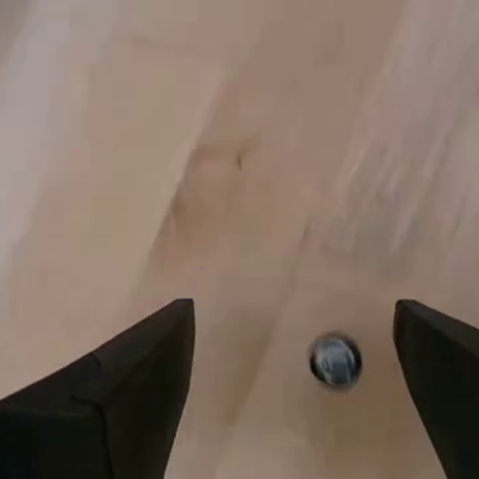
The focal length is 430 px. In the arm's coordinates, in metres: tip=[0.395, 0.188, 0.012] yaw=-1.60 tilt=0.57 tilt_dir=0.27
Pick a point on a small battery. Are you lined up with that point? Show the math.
Small battery: pixel (334, 359)
Spot straight below the gripper: (310, 320)
Gap right in the image: about 0.008 m
Gap up in the image: about -0.009 m
Image right, in the arm's axes = (cos(yaw), sin(yaw)) = (cos(-1.60), sin(-1.60)) = (-0.029, -1.000)
Image up, in the arm's axes = (-sin(yaw), cos(yaw)) = (1.000, -0.029)
Move = gap right * image right + gap up * image up = 0.008 * (-0.029, -1.000) + (-0.009) * (1.000, -0.029) = (-0.009, -0.008) m
Target = tip + move = (0.395, 0.188) + (-0.009, -0.008) = (0.386, 0.180) m
Length of the move = sqrt((-0.009)^2 + (-0.008)^2) = 0.012 m
Lined up (within 0.02 m)? 0.012 < 0.02, so yes
